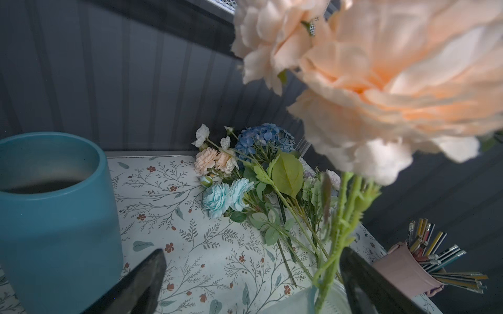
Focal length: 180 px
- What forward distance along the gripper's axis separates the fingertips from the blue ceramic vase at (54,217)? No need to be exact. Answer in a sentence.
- Depth-wise, along the approach, the blue ceramic vase at (54,217) lies in front of the fingers by 4 centimetres.
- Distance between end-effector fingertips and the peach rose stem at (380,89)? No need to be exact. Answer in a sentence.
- From the fingertips, the distance to the peach rose stem at (380,89) comes to 9 centimetres.
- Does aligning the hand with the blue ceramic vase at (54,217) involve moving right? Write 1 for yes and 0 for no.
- 0
